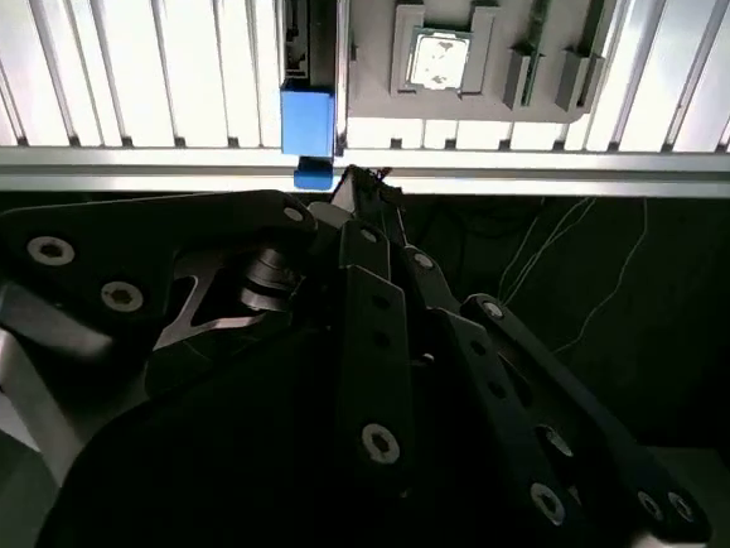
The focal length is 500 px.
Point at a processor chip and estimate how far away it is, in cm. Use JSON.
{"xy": [439, 54], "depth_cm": 31.2}
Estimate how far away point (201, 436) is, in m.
0.06
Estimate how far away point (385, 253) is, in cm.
12.0
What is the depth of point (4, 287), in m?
0.07
